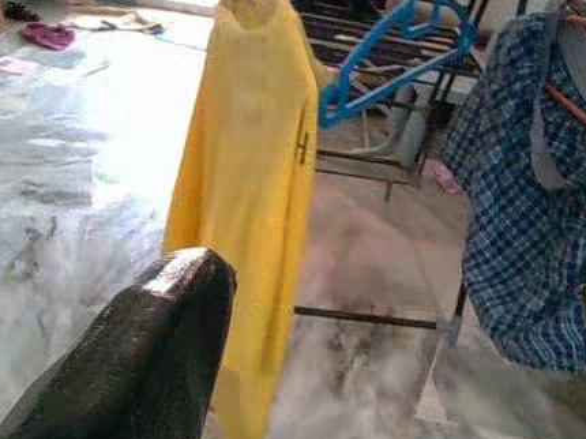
The estimated depth of the point at 346,368 from the camera is 105 centimeters.
The point at 89,232 lies at roughly 132 centimeters from the camera.
When the point at 555,404 and the point at 504,164 are compared by camera distance, the farther is the point at 555,404.
From the lens, the point at 277,176 is about 41 centimeters away.
